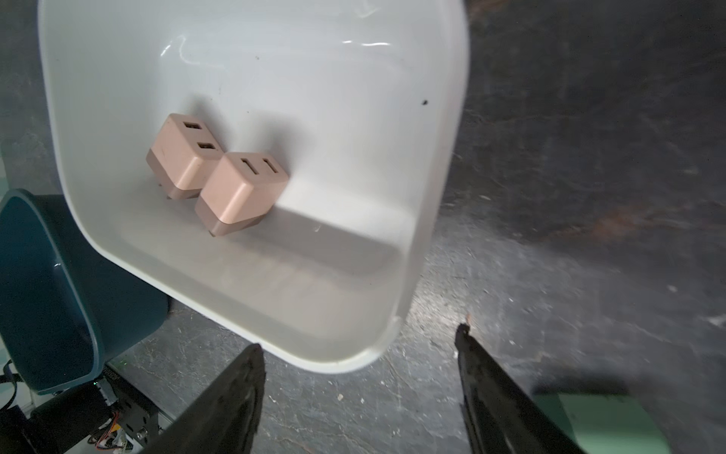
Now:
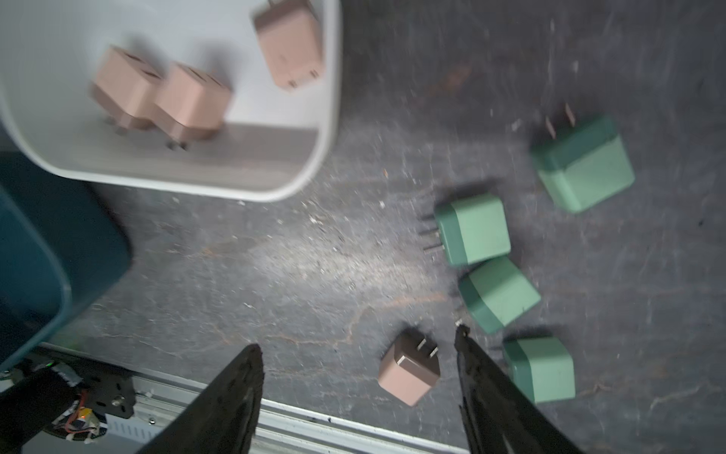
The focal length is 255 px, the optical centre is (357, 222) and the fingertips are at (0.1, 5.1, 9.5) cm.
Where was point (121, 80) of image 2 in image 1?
[174, 152]
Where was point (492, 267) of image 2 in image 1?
out of view
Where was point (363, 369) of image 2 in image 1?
out of view
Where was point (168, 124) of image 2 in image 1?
[209, 215]
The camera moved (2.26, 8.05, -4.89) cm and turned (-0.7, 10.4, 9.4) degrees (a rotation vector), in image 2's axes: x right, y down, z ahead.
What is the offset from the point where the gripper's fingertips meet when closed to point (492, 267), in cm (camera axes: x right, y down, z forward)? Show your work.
Match in image 1: out of view, so can't triangulate
Estimated depth ≈ 20.2 cm
Right of the camera ≈ 10.7 cm
Down from the camera ≈ 3.4 cm
Offset = (right, down, depth) − fingertips = (10.7, 3.4, 20.2) − (0.1, 5.1, 9.5) = (10.6, -1.7, 10.7) cm
Between the fingers? no
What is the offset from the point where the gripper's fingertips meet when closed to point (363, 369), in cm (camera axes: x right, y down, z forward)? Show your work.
Match in image 1: out of view, so can't triangulate
Estimated depth ≈ 26.4 cm
Right of the camera ≈ 0.6 cm
Down from the camera ≈ 14.2 cm
Offset = (right, down, depth) − fingertips = (0.6, 14.2, 26.4) − (0.1, 5.1, 9.5) = (0.5, 9.1, 16.9) cm
Between the fingers? no
